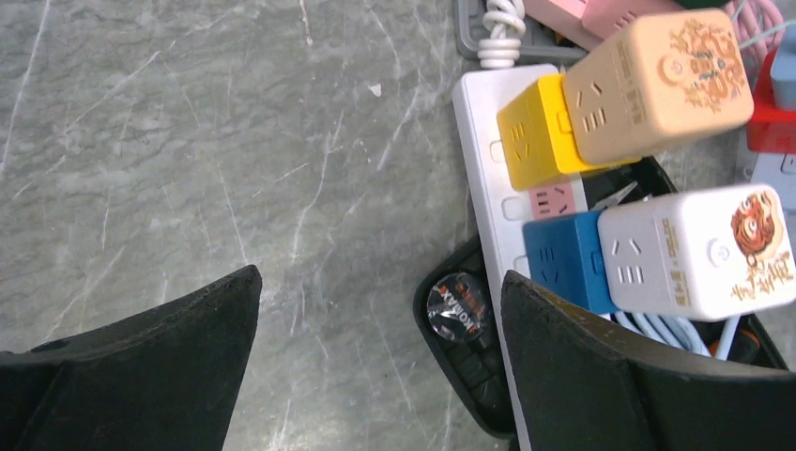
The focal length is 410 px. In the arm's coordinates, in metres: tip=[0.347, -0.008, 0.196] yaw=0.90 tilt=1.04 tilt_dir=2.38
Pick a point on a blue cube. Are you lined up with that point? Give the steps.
Blue cube: pixel (562, 239)
Spot straight below the gripper: (354, 281)
Gap right in the image ≈ 0.117 m
Gap up in the image ≈ 0.025 m
Image right, in the arm's axes = (cos(yaw), sin(yaw)) = (cos(0.90), sin(0.90)) = (0.622, 0.783)
Image up, in the arm's axes = (-sin(yaw), cos(yaw)) = (-0.783, 0.622)
Move = gap right × image right + gap up × image up = 0.117 × (0.622, 0.783) + 0.025 × (-0.783, 0.622) = (0.053, 0.107) m
New position = tip + move = (0.347, -0.008) + (0.053, 0.107) = (0.400, 0.099) m
Length of the move = √(0.053² + 0.107²) = 0.119 m
Lined up (within 0.02 m)? 0.119 ≥ 0.02, so no
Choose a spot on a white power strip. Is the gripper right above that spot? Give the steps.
White power strip: pixel (487, 88)
Spot straight below the gripper: (354, 281)
Gap right in the image ≈ 0.088 m
Gap up in the image ≈ 0.136 m
Image right, in the arm's axes = (cos(yaw), sin(yaw)) = (cos(0.90), sin(0.90)) = (0.622, 0.783)
Image up, in the arm's axes = (-sin(yaw), cos(yaw)) = (-0.783, 0.622)
Move = gap right × image right + gap up × image up = 0.088 × (0.622, 0.783) + 0.136 × (-0.783, 0.622) = (-0.052, 0.153) m
New position = tip + move = (0.347, -0.008) + (-0.052, 0.153) = (0.295, 0.145) m
Length of the move = √((-0.052)² + 0.153²) = 0.162 m
Lined up (within 0.02 m)? 0.162 ≥ 0.02, so no
